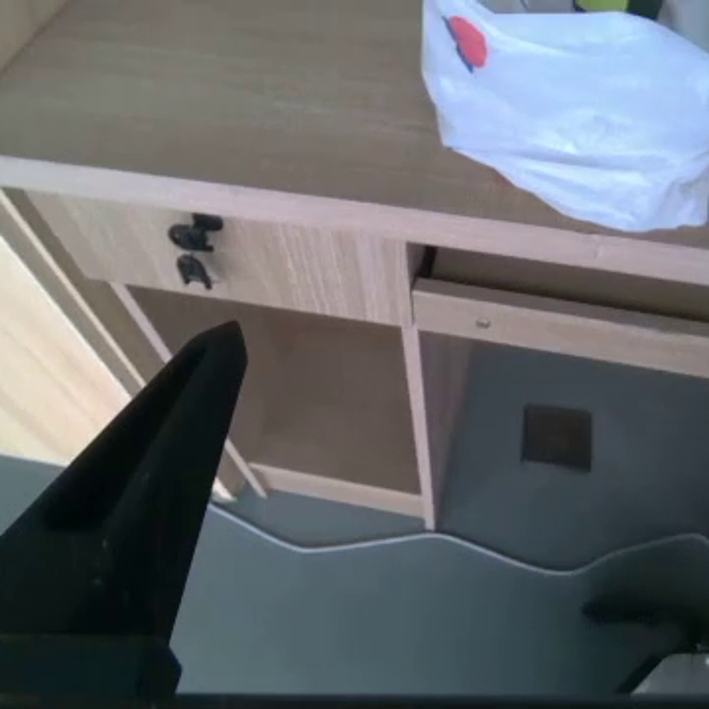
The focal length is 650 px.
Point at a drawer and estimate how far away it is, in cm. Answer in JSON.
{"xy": [335, 274], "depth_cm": 49.5}
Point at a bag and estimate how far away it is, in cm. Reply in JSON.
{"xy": [597, 101], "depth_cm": 32.2}
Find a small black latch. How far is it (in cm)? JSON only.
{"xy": [190, 266], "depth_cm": 49.0}
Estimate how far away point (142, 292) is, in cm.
63.1
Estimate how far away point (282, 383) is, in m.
1.024
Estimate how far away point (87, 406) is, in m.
0.821
